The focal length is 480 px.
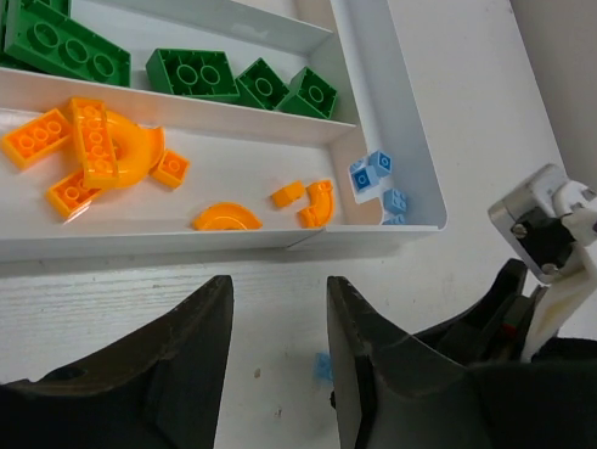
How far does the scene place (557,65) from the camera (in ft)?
2.400

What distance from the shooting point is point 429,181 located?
0.383m

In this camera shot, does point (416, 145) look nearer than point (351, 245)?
No

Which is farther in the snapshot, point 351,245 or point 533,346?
point 351,245

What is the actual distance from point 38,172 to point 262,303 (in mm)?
143

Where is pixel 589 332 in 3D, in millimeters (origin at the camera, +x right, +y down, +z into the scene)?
(357, 133, 572)

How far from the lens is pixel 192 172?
289 mm

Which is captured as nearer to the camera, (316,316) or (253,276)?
(253,276)

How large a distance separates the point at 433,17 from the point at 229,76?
36.7cm

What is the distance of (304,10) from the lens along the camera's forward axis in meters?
0.390

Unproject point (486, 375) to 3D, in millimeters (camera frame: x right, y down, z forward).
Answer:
(14, 11, 35)

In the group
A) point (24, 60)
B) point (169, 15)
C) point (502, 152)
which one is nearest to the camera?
point (24, 60)

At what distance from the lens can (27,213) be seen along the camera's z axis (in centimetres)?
22.7

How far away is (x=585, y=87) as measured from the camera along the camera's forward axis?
0.698 m

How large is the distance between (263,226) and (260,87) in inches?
3.73

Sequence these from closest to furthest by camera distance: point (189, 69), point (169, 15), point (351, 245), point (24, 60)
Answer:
1. point (24, 60)
2. point (189, 69)
3. point (169, 15)
4. point (351, 245)

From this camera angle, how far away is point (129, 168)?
0.244 meters

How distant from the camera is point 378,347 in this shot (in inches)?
3.45

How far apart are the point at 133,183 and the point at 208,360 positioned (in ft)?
0.520

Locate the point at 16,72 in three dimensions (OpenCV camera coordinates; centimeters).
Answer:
(-12.7, -6.8, 21.4)

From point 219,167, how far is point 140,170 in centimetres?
6.3

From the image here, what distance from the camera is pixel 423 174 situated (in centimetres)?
38.7

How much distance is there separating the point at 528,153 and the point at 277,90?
42.4 centimetres
